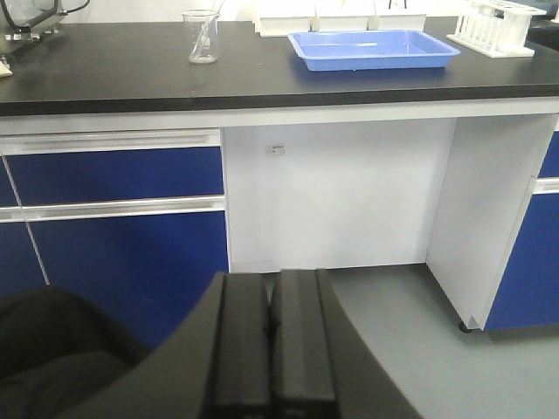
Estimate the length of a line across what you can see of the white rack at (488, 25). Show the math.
Actual size ≈ 17.1 cm
Endpoints: (459, 16), (525, 36)
Size in pixels = √((525 − 459)² + (36 − 16)²) = 69 px
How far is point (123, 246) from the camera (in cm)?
89.6
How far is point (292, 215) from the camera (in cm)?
132.9
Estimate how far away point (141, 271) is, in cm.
93.4
